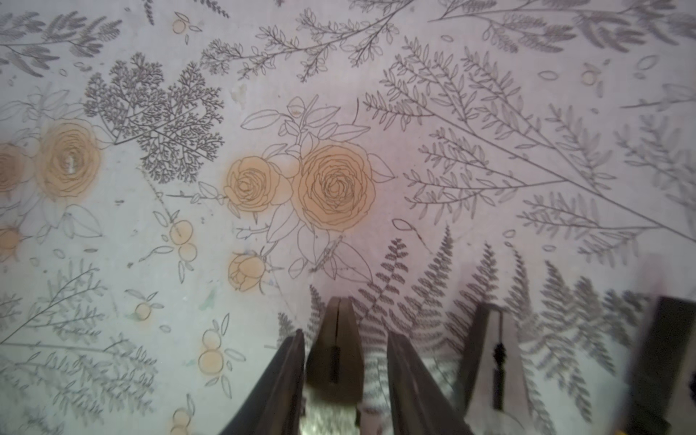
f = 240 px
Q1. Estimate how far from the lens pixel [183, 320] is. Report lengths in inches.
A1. Approx. 4.8 in.

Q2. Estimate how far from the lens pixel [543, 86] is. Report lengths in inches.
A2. Approx. 4.3 in.

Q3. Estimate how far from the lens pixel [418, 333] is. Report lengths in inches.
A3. Approx. 4.3 in.

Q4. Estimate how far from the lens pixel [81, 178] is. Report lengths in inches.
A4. Approx. 5.3 in.

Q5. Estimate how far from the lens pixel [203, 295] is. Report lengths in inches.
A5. Approx. 4.8 in.

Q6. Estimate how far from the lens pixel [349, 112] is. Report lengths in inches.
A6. Approx. 4.7 in.

